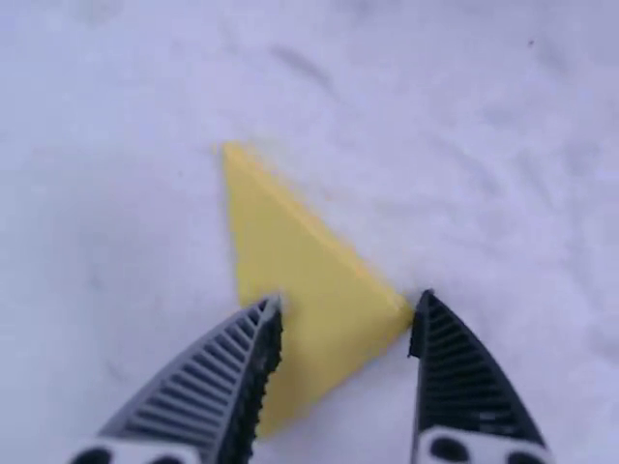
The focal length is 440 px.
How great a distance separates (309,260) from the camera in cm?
11.6

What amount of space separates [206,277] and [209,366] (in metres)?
0.043

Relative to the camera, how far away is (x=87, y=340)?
0.490ft

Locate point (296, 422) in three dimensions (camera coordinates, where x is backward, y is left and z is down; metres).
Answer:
(-0.148, 0.004, 0.065)

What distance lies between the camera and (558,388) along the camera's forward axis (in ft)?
0.417

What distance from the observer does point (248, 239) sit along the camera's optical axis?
0.119 metres

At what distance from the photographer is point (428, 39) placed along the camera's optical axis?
0.102 metres

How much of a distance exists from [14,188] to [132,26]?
0.206 feet

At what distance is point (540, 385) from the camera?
0.128m

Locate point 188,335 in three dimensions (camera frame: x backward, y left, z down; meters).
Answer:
(-0.142, 0.039, 0.034)

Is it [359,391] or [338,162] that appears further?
[359,391]

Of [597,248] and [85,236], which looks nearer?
[597,248]

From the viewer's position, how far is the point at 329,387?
0.128m

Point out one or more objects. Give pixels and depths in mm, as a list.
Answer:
- white table (484, 116): 106 mm

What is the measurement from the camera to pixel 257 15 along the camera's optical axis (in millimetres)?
105

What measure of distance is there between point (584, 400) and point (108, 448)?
0.415ft

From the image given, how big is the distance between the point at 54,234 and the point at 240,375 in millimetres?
83
